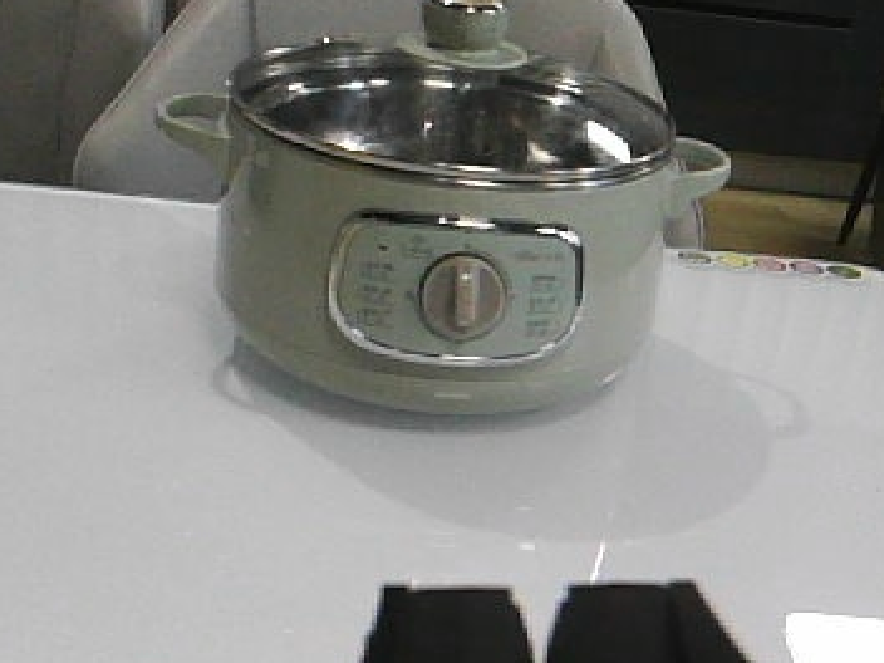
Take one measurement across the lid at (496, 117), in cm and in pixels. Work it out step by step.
True size ≈ 22.8 cm
Endpoints: (231, 86), (672, 139)
Size in the image = √((672 - 231)² + (139 - 86)²) = 444 px
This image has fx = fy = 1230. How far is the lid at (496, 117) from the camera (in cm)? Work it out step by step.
Distance from the camera = focal length × true size / size in the image = 1230 × 22.8 / 444 = 63.2 cm
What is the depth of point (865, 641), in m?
0.523
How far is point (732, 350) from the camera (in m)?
0.767
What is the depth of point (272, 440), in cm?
60.3
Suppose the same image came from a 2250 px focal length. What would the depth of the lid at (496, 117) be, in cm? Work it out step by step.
Distance from the camera = focal length × true size / size in the image = 2250 × 22.8 / 444 = 115.5 cm
